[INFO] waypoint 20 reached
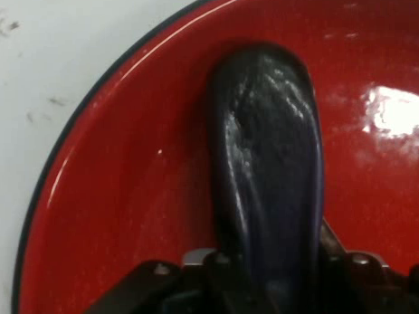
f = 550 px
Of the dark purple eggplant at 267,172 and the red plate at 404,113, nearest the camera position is the dark purple eggplant.
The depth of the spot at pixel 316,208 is 16.3 cm.
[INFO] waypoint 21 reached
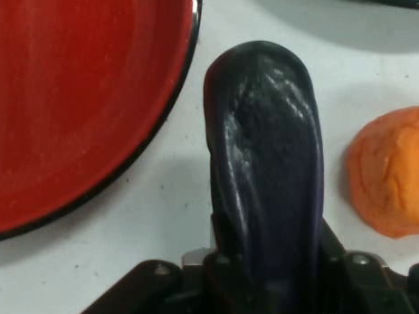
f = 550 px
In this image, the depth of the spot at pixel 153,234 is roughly 26.6 cm.
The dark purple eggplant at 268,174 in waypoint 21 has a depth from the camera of 16.1 cm.
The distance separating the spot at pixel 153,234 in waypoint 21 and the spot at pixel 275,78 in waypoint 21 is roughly 12.9 cm.
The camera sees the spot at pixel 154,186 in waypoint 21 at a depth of 26.9 cm.
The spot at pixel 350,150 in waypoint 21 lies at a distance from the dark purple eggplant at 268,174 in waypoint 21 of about 11.7 cm.
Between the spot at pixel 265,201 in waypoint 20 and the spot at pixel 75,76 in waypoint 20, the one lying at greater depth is the spot at pixel 75,76 in waypoint 20.
